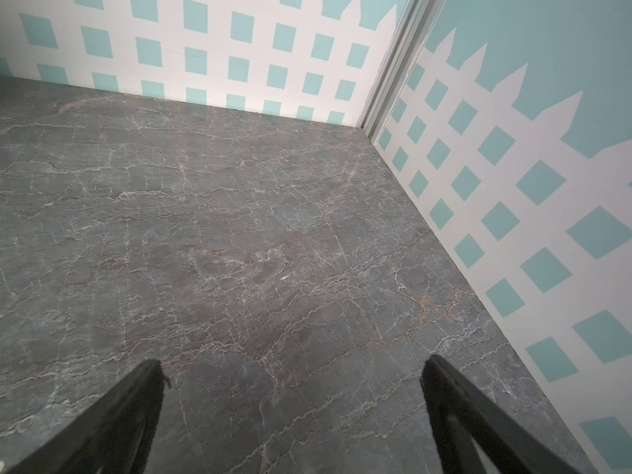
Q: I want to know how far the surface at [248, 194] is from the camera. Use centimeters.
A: About 27.9 cm from the camera.
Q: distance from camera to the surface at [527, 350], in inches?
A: Maybe 11.5 in.
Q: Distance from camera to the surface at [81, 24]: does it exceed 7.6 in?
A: Yep
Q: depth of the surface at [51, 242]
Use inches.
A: The depth is 7.0 in.
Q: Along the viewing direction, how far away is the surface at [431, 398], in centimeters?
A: It's 10.2 cm away.
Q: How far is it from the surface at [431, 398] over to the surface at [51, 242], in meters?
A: Somewhere around 0.253 m.
